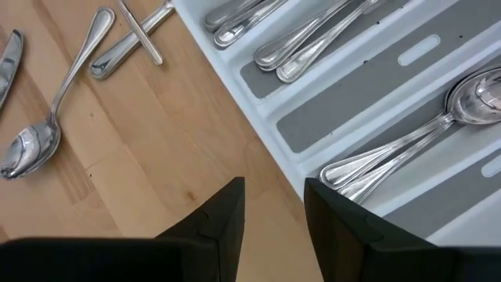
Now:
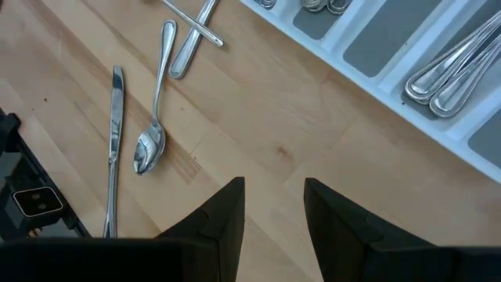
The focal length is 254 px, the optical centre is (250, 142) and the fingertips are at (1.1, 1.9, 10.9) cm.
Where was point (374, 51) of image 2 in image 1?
[305, 129]
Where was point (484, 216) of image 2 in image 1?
out of view
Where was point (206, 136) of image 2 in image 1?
[111, 155]
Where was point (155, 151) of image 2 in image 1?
[38, 156]
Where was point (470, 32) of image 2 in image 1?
[379, 146]
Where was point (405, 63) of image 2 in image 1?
[328, 153]
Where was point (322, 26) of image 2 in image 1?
[266, 87]
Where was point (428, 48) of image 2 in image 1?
[346, 146]
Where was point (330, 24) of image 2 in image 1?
[274, 88]
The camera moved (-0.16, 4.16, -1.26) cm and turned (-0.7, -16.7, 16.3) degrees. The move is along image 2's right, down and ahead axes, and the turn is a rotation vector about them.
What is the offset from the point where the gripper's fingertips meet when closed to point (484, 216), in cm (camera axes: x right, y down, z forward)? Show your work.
In image 1: out of view, so can't triangulate
Depth by eye ≈ 18.9 cm
Right of the camera ≈ 17.7 cm
Down from the camera ≈ 5.5 cm
From the fingertips = (right, down, depth) − fingertips = (17.7, 5.5, 18.9) − (1.1, 1.9, 10.9) = (16.6, 3.6, 8.0) cm
Is that point where the fingertips would close? no
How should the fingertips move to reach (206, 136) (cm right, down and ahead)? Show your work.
In image 1: (111, 155)
Lens distortion: small
Without the rotation = (111, 155) rotated by (0.7, 16.7, -16.3) degrees = (203, 176)
Shift in y = 176 − 136 = 40 px
Pixels from centre = 176 − 142 = 34 px
Depth = (focal length × move down − pixels from centre × move ahead) ÷ shift = (254 × 4.16 − 34 × (-1.26)) ÷ 40 = (1056.64 − (-42.84)) ÷ 40 = 1099.48 ÷ 40 = 27.5 cm
Right of the camera = (x − centre x) × depth ÷ focal length = (206 − 250) × 27.5 ÷ 254 = -4.8 cm
Down from the camera = (y − centre y) × depth ÷ focal length = (136 − 142) × 27.5 ÷ 254 = -0.6 cm
From the fingertips = (right, down, depth) − fingertips = (-4.8, -0.6, 27.5) − (1.1, 1.9, 10.9) = (-5.9, -2.5, 16.6) cm
Is that point where the fingertips would close? no
